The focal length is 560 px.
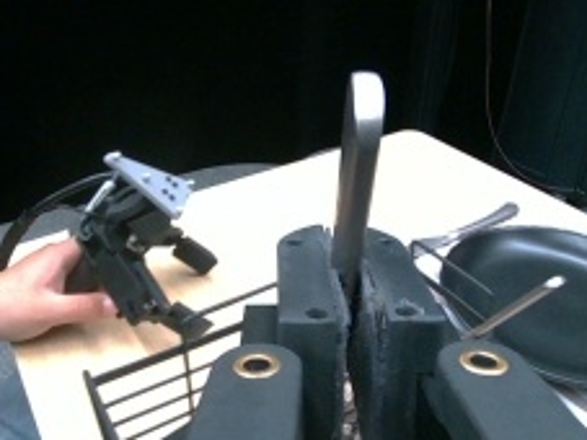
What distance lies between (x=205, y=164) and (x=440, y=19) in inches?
30.88

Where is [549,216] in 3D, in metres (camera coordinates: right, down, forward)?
(0.289, -0.004, 0.635)

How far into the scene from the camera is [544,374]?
413 mm

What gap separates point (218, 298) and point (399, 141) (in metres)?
0.400

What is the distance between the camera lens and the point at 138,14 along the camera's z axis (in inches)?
52.04

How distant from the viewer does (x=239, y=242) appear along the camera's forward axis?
58.7cm

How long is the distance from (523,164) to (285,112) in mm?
807

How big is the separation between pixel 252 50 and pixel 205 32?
0.453 feet

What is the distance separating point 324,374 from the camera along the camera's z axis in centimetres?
7.9

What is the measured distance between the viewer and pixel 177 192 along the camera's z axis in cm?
43.3

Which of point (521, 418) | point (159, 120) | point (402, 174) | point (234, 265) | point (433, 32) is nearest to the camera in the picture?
point (521, 418)

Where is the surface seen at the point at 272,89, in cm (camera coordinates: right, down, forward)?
(-5.8, -36.3, 157.5)

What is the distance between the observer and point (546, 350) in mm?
451

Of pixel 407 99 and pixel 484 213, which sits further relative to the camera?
pixel 407 99

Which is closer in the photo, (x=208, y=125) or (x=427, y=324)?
(x=427, y=324)

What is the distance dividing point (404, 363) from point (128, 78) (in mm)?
1418

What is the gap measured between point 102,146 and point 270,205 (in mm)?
935

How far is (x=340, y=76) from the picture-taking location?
165.7 cm

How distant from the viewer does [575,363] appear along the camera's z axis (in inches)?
17.30

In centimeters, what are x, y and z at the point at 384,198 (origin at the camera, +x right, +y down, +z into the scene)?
(10.6, -2.6, 66.3)

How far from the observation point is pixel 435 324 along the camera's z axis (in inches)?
3.08

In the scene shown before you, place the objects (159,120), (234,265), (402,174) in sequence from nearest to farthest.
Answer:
(234,265) → (402,174) → (159,120)

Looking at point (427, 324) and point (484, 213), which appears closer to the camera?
point (427, 324)
